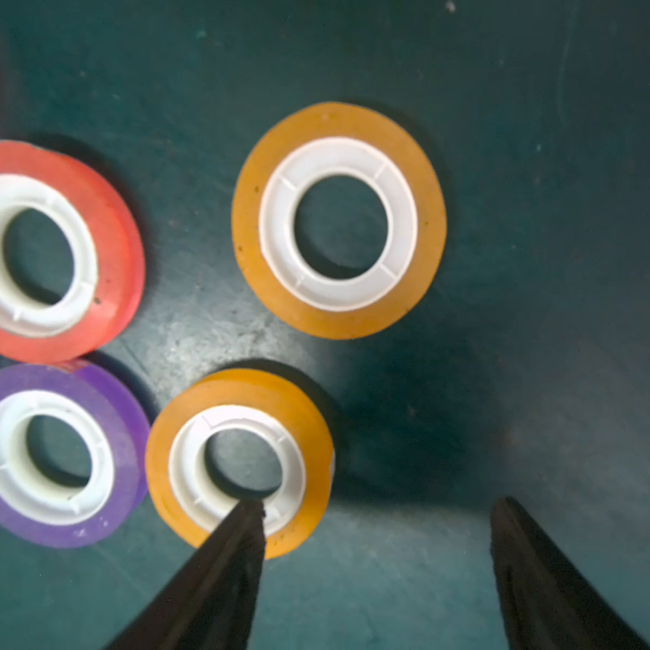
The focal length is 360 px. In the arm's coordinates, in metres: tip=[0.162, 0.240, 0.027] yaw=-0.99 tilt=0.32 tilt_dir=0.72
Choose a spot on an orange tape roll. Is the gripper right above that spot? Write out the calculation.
Orange tape roll: at (337, 138)
Spot straight below the gripper: (370, 482)
Offset right in the picture ≈ -0.009 m
Offset up in the picture ≈ 0.092 m
Picture right, in the arm's axes = (cos(yaw), sin(yaw)) = (cos(-0.99), sin(-0.99)) = (0.549, -0.836)
Picture up, in the arm's axes = (-sin(yaw), cos(yaw)) = (0.836, 0.549)
Move = offset right × picture right + offset up × picture up = -0.009 × (0.549, -0.836) + 0.092 × (0.836, 0.549) = (0.072, 0.058) m
Target = tip + move = (0.162, 0.240) + (0.072, 0.058) = (0.234, 0.298) m
Distance to move = √(0.072² + 0.058²) = 0.092 m
Lined up (within 0.02 m)? 0.092 ≥ 0.02, so no
